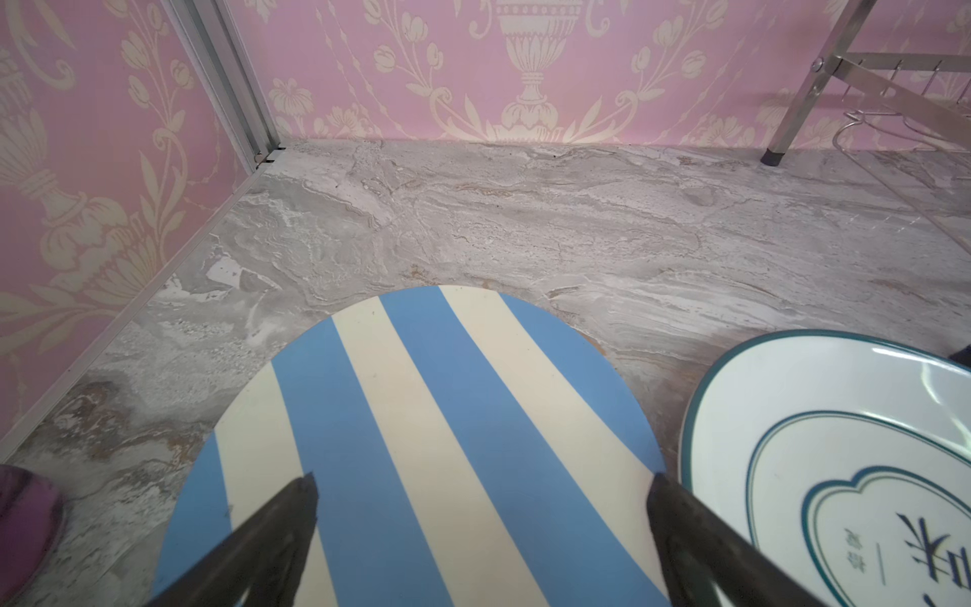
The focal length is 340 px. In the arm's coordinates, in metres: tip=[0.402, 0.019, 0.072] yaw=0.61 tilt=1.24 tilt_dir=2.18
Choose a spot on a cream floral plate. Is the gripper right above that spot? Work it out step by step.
Cream floral plate: at (827, 435)
Where the gripper would land: (476, 545)
Offset right in the image ≈ 0.170 m
Offset up in the image ≈ 0.040 m
Image right, in the arm's axes = (cos(yaw), sin(yaw)) = (cos(0.61), sin(0.61)) = (0.820, 0.573)
Image up, in the arm's axes = (-sin(yaw), cos(yaw)) = (-0.573, 0.820)
Move = offset right × image right + offset up × image up = 0.170 × (0.820, 0.573) + 0.040 × (-0.573, 0.820) = (0.116, 0.130) m
Goal = tip + move = (0.402, 0.019) + (0.116, 0.130) = (0.518, 0.149) m
Length of the move = √(0.116² + 0.130²) = 0.174 m
Lined up (within 0.02 m)? 0.174 ≥ 0.02, so no
